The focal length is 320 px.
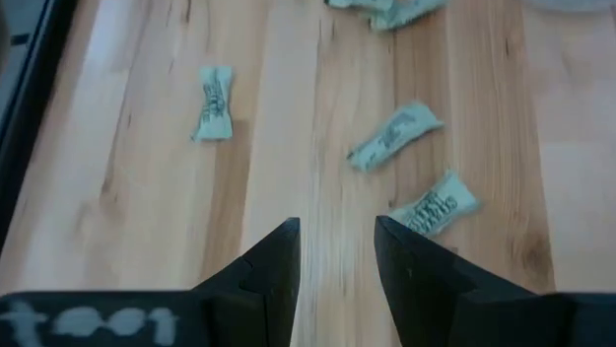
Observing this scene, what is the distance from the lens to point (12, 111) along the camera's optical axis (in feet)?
0.962

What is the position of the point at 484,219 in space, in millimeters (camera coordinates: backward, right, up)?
(-170, 95, -25)

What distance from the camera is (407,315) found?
79mm

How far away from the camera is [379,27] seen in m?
0.208

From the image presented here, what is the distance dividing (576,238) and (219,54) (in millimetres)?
264

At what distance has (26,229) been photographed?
27.1cm

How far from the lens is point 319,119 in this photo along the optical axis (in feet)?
0.709

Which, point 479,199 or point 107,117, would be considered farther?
point 107,117

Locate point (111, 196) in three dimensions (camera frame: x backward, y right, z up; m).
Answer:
(-0.252, -0.155, -0.018)

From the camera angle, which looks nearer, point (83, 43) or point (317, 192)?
point (317, 192)

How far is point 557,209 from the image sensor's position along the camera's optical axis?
162mm

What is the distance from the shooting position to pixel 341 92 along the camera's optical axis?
21.7 cm

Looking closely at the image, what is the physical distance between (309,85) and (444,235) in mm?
132

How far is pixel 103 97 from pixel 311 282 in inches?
9.79

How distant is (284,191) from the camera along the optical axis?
0.210 meters

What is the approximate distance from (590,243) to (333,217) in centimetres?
13.1

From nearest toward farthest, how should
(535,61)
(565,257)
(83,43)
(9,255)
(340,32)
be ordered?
1. (565,257)
2. (535,61)
3. (340,32)
4. (9,255)
5. (83,43)

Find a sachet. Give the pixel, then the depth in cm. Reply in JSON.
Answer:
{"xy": [431, 204], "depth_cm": 17.1}
